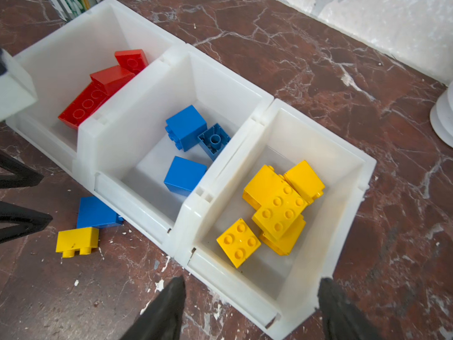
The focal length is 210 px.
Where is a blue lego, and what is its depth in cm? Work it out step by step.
Location: (187, 124)
Edge pixels: (171, 139), (201, 117)
Span in pixels = sqrt((201 - 171)^2 + (139 - 117)^2) = 37 px
Physical span ≈ 4.5 cm
Depth = focal length * physical span / span in pixels = 210 * 4.5 / 37 = 25.5 cm
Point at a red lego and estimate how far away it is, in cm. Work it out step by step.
Location: (131, 59)
Edge pixels: (120, 65), (144, 53)
Span in pixels = sqrt((144 - 120)^2 + (65 - 53)^2) = 27 px
Physical span ≈ 3.7 cm
Depth = focal length * physical span / span in pixels = 210 * 3.7 / 27 = 28.8 cm
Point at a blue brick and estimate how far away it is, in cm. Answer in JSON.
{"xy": [95, 215], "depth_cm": 22.7}
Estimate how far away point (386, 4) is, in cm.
37.8
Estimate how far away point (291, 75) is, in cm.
35.2
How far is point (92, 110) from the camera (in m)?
0.264
